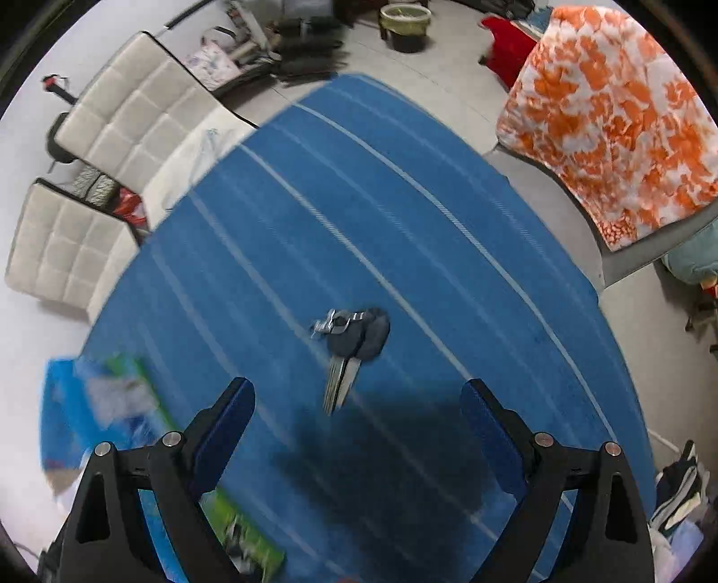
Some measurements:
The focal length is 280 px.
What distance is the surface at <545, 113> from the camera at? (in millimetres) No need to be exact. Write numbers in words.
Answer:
Three hundred twenty-two millimetres.
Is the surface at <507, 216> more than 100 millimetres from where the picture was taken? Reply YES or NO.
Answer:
YES.
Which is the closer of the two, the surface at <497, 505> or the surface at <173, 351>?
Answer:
The surface at <497, 505>.
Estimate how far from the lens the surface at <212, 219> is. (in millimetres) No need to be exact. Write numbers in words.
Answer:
Two hundred seventeen millimetres.
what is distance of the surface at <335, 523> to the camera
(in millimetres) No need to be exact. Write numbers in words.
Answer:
One hundred seventy-five millimetres.
